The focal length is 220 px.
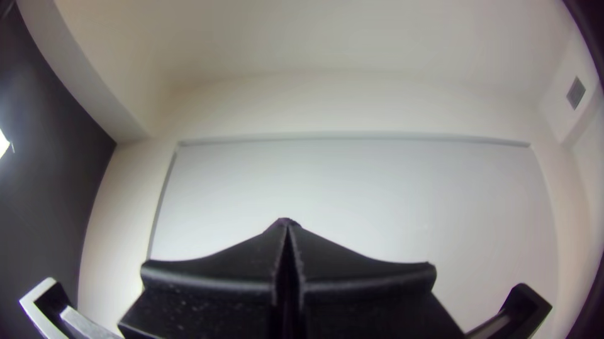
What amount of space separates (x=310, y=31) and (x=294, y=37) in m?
0.078

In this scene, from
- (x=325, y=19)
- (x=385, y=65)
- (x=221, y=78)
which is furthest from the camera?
(x=221, y=78)

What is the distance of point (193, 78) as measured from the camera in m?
1.038

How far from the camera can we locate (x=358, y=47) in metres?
0.809

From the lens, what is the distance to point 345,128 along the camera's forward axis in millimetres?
790

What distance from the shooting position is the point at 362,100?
845 millimetres

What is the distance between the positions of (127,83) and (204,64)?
0.408 metres

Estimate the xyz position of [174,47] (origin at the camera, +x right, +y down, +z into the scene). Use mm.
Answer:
(-555, -629, 839)

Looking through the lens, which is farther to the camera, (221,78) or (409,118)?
(221,78)

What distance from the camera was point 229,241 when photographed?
68.2 centimetres

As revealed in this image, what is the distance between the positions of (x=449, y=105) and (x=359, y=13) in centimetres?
58.3

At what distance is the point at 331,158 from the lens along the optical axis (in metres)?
0.760

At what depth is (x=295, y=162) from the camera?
0.780 meters

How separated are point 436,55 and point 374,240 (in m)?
0.896

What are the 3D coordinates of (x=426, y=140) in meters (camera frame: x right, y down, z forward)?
(0.556, -0.133, 0.725)

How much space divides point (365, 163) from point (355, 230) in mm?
242

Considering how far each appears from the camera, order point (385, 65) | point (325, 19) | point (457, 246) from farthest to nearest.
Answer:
point (385, 65)
point (325, 19)
point (457, 246)

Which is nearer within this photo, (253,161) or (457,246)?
(457,246)

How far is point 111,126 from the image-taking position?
35.67 inches

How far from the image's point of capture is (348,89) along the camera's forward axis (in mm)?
889

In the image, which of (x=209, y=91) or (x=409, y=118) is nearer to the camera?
(x=409, y=118)

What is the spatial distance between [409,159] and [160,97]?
1275 mm

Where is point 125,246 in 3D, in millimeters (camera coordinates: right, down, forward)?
(-731, 330, 745)
